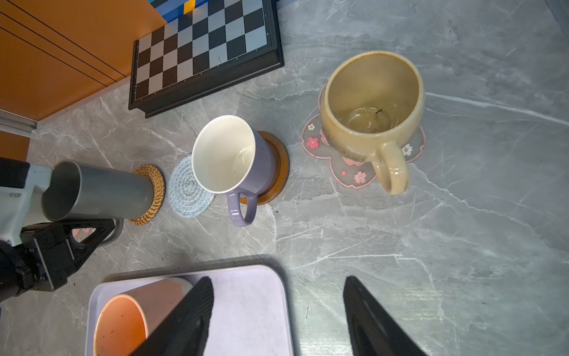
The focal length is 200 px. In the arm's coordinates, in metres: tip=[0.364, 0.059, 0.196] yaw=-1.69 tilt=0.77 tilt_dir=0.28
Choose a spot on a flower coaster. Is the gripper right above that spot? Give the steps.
Flower coaster: at (350, 176)
Going straight down, the gripper lands at: (324, 245)
Error right in the image ≈ 0.039 m
Error up in the image ≈ 0.084 m
Image right, in the arm's axes = (cos(yaw), sin(yaw)) = (cos(-1.69), sin(-1.69)) = (-0.119, -0.993)
Image up, in the arm's axes = (-sin(yaw), cos(yaw)) = (0.993, -0.119)
Move = error right * image right + error up * image up = 0.039 * (-0.119, -0.993) + 0.084 * (0.993, -0.119) = (0.079, -0.049) m
Goal = tip + move = (0.364, 0.059) + (0.079, -0.049) = (0.443, 0.010) m
Distance to move = sqrt(0.079^2 + (-0.049)^2) = 0.093 m
Lined up (within 0.02 m)? 0.093 >= 0.02, so no
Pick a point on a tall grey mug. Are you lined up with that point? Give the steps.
Tall grey mug: at (98, 190)
Going straight down, the gripper lands at: (324, 245)
Error right in the image ≈ -0.316 m
Error up in the image ≈ 0.073 m
Image right, in the arm's axes = (cos(yaw), sin(yaw)) = (cos(-1.69), sin(-1.69)) = (-0.119, -0.993)
Image up, in the arm's axes = (-sin(yaw), cos(yaw)) = (0.993, -0.119)
Move = error right * image right + error up * image up = -0.316 * (-0.119, -0.993) + 0.073 * (0.993, -0.119) = (0.110, 0.305) m
Goal = tip + move = (0.364, 0.059) + (0.110, 0.305) = (0.474, 0.364) m
Distance to move = sqrt(0.110^2 + 0.305^2) = 0.324 m
Lined up (within 0.02 m)? 0.324 >= 0.02, so no
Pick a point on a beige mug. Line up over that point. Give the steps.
Beige mug: at (369, 101)
Going straight down, the gripper lands at: (324, 245)
Error right in the image ≈ 0.069 m
Error up in the image ≈ 0.169 m
Image right, in the arm's axes = (cos(yaw), sin(yaw)) = (cos(-1.69), sin(-1.69)) = (-0.119, -0.993)
Image up, in the arm's axes = (-sin(yaw), cos(yaw)) = (0.993, -0.119)
Move = error right * image right + error up * image up = 0.069 * (-0.119, -0.993) + 0.169 * (0.993, -0.119) = (0.160, -0.089) m
Goal = tip + move = (0.364, 0.059) + (0.160, -0.089) = (0.524, -0.030) m
Distance to move = sqrt(0.160^2 + (-0.089)^2) = 0.183 m
Lined up before the move (within 0.02 m)? 0.183 >= 0.02, so no
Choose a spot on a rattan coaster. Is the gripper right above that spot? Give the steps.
Rattan coaster: at (158, 188)
Going straight down, the gripper lands at: (324, 245)
Error right in the image ≈ -0.297 m
Error up in the image ≈ 0.087 m
Image right, in the arm's axes = (cos(yaw), sin(yaw)) = (cos(-1.69), sin(-1.69)) = (-0.119, -0.993)
Image up, in the arm's axes = (-sin(yaw), cos(yaw)) = (0.993, -0.119)
Move = error right * image right + error up * image up = -0.297 * (-0.119, -0.993) + 0.087 * (0.993, -0.119) = (0.122, 0.285) m
Goal = tip + move = (0.364, 0.059) + (0.122, 0.285) = (0.486, 0.344) m
Distance to move = sqrt(0.122^2 + 0.285^2) = 0.310 m
Lined up (within 0.02 m)? 0.310 >= 0.02, so no
